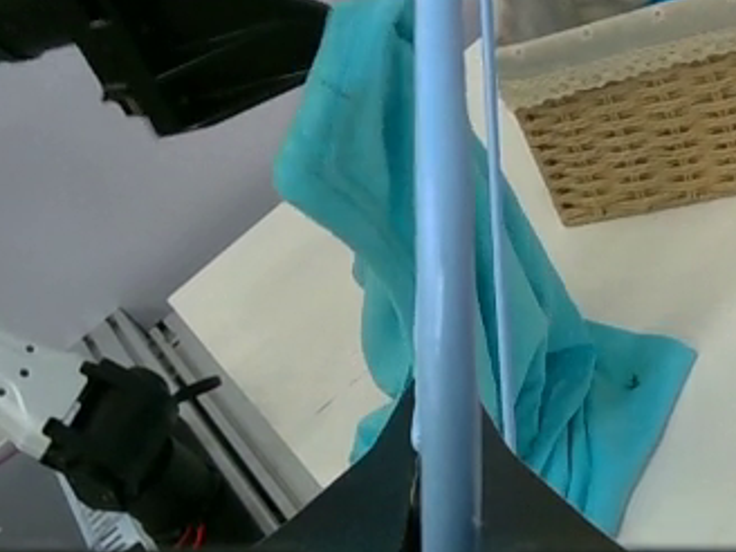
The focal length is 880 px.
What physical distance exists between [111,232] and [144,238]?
0.115ft

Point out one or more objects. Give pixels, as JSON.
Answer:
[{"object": "hanger", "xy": [440, 182]}]

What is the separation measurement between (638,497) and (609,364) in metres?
0.10

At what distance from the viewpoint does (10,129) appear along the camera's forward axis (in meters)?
0.81

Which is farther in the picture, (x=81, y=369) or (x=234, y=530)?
(x=234, y=530)

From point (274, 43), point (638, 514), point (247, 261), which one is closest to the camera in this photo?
point (274, 43)

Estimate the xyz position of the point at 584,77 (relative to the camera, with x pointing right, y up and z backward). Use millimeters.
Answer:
(150, 137, -598)

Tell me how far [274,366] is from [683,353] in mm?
355

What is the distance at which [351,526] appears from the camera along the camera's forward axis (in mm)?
85

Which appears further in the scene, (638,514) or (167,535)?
(167,535)

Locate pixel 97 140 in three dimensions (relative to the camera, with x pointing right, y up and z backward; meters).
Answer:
(-0.255, 0.129, -0.859)

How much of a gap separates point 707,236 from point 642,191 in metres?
0.06

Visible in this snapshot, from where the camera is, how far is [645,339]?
23.29 inches

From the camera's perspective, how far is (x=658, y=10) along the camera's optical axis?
55.1cm

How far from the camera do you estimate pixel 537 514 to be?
86mm

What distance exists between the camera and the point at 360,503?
92mm

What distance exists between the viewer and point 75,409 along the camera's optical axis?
1.974 ft

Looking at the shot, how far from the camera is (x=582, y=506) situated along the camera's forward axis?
0.52 m
